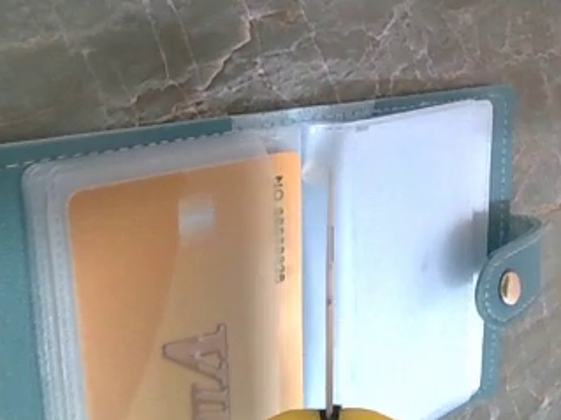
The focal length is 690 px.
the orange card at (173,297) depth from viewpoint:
0.141m
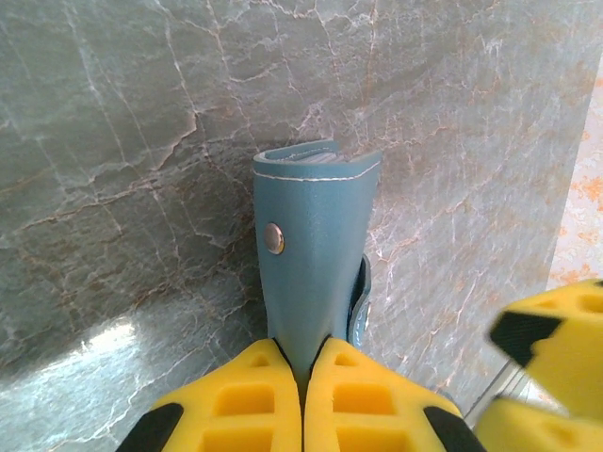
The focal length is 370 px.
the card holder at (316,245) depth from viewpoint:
0.073m
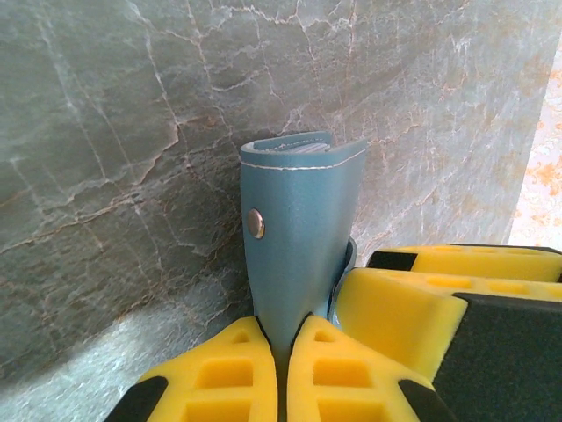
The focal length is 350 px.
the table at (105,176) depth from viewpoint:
0.082m
